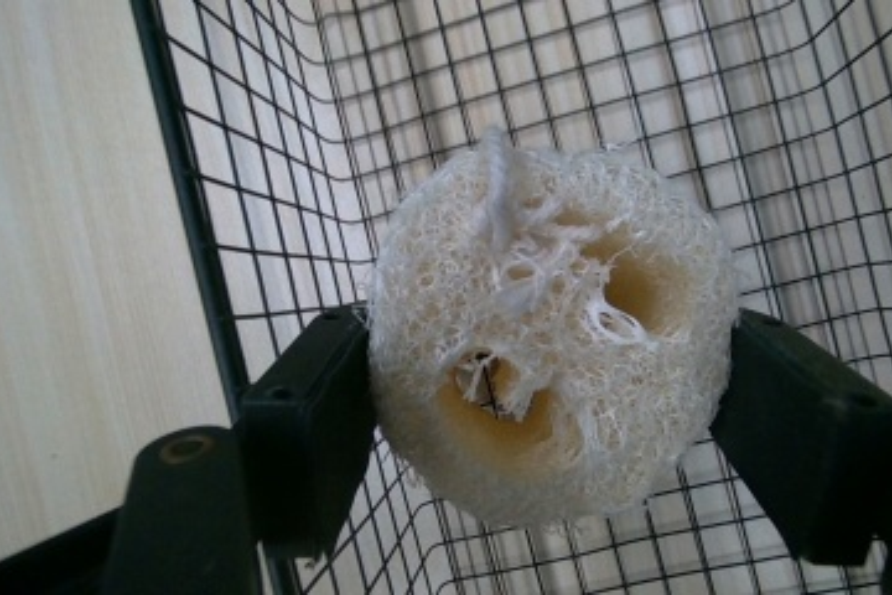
Could you tell me the width of the pale round loofah sponge? [centimetres]
Just about 5.2 cm.
How far from the camera would you say the basket is? [centimetres]
I'd say 15.6 cm.
